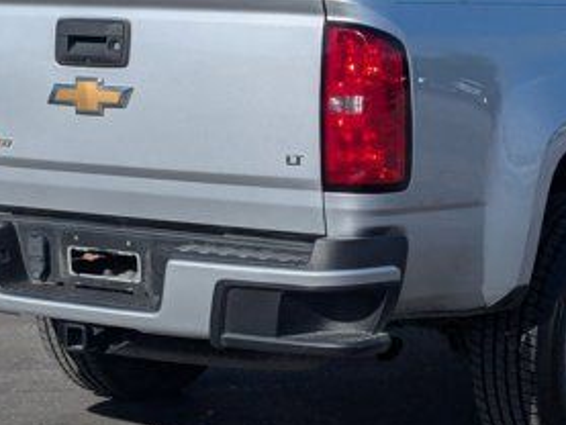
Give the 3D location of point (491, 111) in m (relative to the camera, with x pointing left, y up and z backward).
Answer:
(-0.60, 0.29, -5.00)

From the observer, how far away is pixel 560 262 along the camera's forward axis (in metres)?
5.31

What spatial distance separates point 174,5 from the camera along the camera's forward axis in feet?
16.3

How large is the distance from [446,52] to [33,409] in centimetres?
241

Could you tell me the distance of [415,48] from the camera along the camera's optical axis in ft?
15.6

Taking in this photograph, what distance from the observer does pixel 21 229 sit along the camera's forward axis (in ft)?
17.5

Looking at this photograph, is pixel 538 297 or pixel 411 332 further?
pixel 411 332

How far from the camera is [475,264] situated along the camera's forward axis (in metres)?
5.01

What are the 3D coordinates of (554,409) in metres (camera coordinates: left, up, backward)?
(-0.84, -0.61, -5.33)

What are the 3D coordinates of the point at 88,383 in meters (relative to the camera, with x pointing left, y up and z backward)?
(0.70, -0.62, -6.41)

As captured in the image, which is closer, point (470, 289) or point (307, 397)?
point (470, 289)

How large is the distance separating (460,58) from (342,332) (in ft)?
2.76

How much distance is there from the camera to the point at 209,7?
4892 mm

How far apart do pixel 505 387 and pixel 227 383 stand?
179 cm

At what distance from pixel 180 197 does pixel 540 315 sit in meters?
1.17

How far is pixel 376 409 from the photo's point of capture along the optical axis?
6420mm

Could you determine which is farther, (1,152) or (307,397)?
(307,397)

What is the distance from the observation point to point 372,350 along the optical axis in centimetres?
479

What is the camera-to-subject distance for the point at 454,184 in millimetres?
4904

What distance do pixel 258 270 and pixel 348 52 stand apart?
0.64 metres

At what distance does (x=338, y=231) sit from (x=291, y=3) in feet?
2.10
